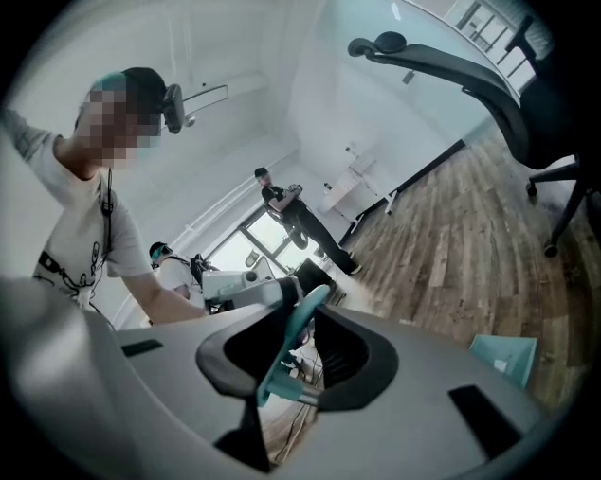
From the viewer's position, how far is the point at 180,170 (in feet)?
6.957

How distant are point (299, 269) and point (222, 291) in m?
1.782

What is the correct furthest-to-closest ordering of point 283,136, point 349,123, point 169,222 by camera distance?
point 283,136 → point 169,222 → point 349,123

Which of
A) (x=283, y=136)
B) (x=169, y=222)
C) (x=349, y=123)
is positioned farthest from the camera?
(x=283, y=136)

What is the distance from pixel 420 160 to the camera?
1.452 metres

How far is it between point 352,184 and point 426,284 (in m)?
1.630

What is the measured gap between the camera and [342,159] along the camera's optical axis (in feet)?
7.503

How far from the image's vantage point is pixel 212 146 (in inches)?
91.33

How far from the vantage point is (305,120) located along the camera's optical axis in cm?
209.6

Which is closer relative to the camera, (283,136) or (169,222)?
(169,222)

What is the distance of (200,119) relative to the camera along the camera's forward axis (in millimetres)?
1702

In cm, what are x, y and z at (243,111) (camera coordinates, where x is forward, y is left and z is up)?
(218.2, 117.3, 261.2)

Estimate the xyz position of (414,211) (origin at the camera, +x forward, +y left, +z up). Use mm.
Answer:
(1312, -1258, 307)

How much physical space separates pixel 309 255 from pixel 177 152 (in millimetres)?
3186

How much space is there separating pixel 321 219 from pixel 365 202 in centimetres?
96.5

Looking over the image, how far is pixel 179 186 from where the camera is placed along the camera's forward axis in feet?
7.244

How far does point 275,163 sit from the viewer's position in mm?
2471

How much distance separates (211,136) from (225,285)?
10.741ft

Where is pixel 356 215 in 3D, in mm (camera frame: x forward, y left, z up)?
(2994, -1241, 540)

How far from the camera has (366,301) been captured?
1079 mm

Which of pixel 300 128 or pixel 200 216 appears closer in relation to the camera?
pixel 200 216

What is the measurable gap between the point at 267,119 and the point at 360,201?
2.725m

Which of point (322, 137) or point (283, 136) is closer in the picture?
point (322, 137)
